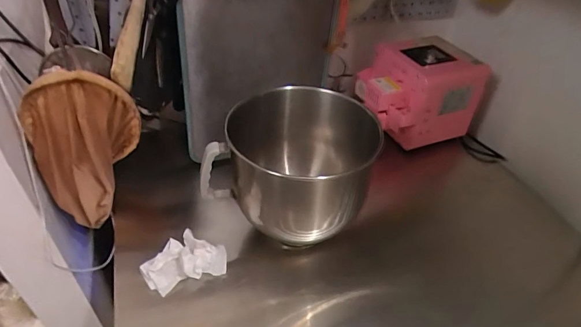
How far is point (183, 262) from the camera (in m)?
0.613
